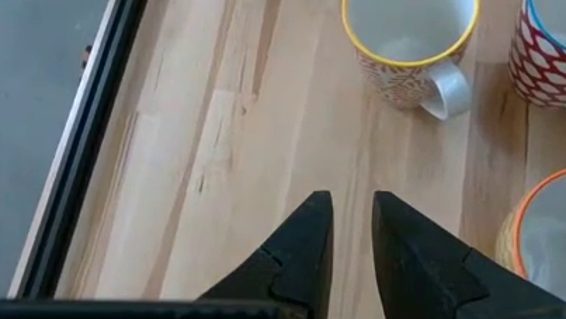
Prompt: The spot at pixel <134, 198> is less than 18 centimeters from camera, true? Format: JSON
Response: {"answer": false}

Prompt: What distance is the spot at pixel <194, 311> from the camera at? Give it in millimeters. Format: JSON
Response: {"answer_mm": 36}

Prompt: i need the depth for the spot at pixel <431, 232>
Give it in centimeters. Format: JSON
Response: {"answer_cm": 8.1}

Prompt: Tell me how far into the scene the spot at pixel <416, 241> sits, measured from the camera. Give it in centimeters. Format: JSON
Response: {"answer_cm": 7.8}

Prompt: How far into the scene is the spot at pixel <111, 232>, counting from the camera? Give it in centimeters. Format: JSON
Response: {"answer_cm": 40.3}

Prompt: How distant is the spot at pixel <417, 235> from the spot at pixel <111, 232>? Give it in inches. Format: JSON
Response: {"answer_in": 14.5}

